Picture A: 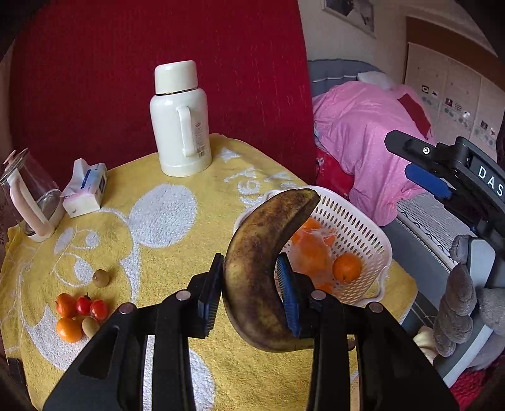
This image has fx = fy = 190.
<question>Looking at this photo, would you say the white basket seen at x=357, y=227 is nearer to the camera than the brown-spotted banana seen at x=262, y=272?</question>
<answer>No</answer>
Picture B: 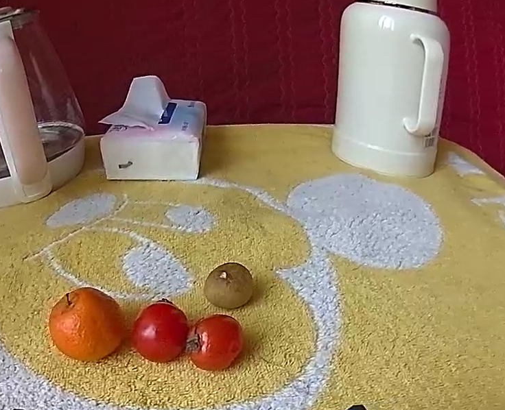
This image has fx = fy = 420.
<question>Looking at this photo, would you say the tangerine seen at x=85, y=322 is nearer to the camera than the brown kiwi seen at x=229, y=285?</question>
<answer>Yes</answer>
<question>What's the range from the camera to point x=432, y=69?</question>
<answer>14.1 inches</answer>
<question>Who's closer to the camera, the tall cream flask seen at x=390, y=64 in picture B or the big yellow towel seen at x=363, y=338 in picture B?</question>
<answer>The big yellow towel</answer>
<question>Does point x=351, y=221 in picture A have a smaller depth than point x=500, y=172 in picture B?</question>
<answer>Yes</answer>
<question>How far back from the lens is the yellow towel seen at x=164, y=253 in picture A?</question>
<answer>10.3 inches</answer>
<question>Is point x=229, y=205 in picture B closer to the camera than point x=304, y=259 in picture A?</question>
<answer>No</answer>
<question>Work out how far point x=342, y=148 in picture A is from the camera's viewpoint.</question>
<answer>42.4 inches</answer>
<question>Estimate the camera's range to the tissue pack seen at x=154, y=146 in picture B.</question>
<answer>15.0 inches</answer>
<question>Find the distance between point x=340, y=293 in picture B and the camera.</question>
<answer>9.9 inches</answer>
